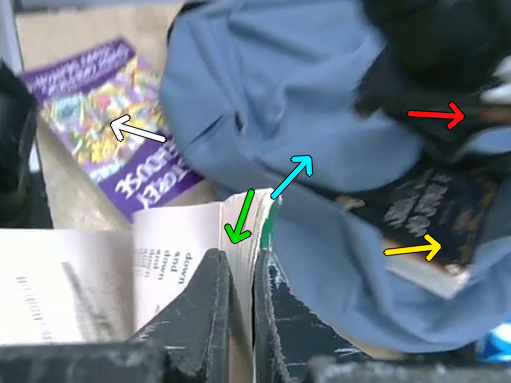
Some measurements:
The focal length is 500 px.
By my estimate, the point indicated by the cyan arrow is 39.6 cm from the camera.
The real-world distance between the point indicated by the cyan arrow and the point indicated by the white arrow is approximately 20.1 cm.
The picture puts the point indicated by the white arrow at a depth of 47.8 cm.
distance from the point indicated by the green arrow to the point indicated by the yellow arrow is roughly 31.3 cm
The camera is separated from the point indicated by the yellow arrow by 40.8 cm.
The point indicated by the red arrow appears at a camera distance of 23.9 cm.
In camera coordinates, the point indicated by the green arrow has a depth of 13.8 cm.
